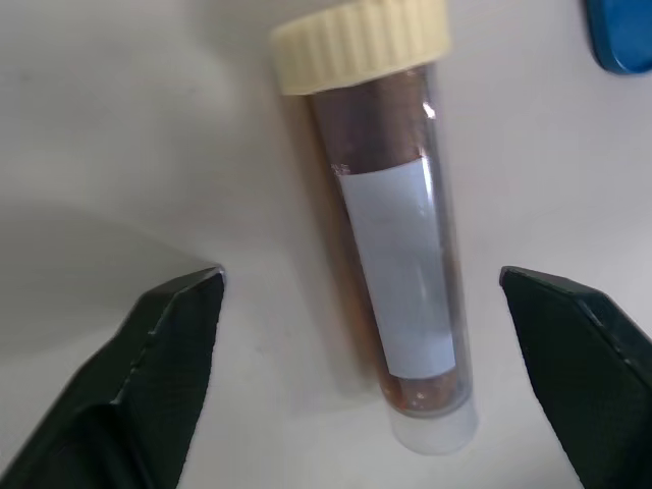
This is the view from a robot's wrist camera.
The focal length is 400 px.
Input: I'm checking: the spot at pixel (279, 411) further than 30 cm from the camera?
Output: No.
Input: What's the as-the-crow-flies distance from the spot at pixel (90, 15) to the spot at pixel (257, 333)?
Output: About 8.1 cm.
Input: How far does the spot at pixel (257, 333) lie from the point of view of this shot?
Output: About 11.1 cm.
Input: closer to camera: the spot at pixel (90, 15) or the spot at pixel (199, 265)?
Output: The spot at pixel (90, 15).
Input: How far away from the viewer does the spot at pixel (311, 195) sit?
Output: About 10.3 cm.
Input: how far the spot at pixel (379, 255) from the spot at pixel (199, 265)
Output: About 4.5 cm.
